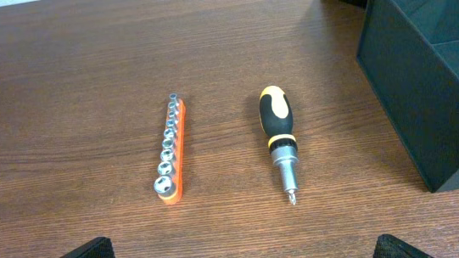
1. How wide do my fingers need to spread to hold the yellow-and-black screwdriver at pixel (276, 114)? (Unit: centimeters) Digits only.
2.3
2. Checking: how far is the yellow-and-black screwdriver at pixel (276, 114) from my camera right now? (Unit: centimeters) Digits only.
24.8
